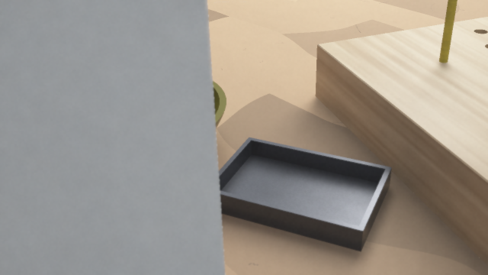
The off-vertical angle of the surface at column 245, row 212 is 0°.
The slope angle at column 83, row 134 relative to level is 66°.
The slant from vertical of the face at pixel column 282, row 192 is 90°.
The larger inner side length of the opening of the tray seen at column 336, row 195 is 6 cm.
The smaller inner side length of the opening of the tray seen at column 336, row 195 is 4 cm.
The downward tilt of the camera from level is 31°.
